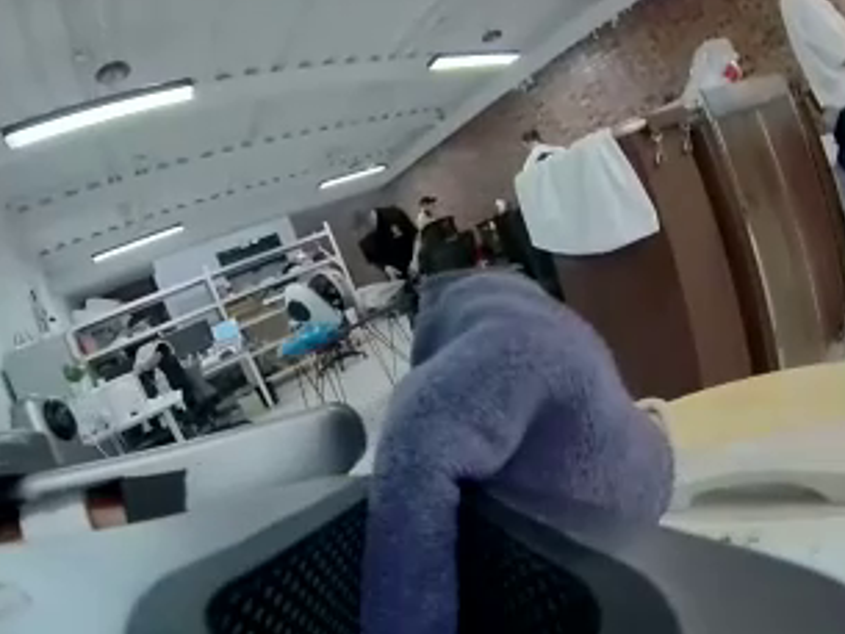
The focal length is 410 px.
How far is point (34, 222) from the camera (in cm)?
328.1
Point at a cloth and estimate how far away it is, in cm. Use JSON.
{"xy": [585, 200], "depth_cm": 84.4}
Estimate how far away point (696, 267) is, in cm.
79.5
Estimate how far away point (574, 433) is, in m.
0.101
